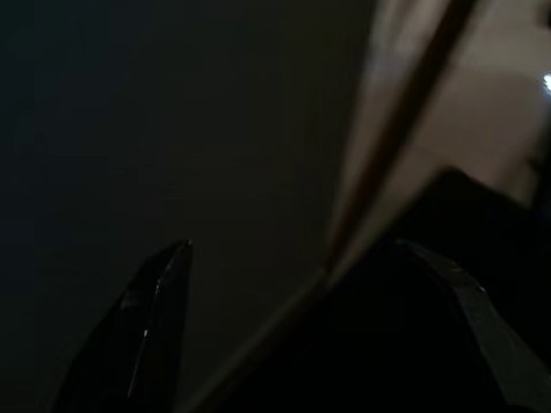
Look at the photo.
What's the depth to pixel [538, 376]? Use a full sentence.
Pixel [538, 376] is at a depth of 7.1cm.
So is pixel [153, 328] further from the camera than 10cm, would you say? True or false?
false
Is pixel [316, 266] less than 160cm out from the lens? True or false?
true
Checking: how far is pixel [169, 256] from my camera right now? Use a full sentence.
The camera sees pixel [169, 256] at a depth of 9.6cm.
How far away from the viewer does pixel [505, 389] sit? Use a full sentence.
The estimated depth of pixel [505, 389] from the camera is 6.8cm.
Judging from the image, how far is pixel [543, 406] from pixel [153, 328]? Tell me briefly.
Straight-line distance, pixel [543, 406] to pixel [153, 328]: 6.0cm.
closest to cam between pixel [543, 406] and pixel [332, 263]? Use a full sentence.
Between pixel [543, 406] and pixel [332, 263], the one closer to the camera is pixel [543, 406].
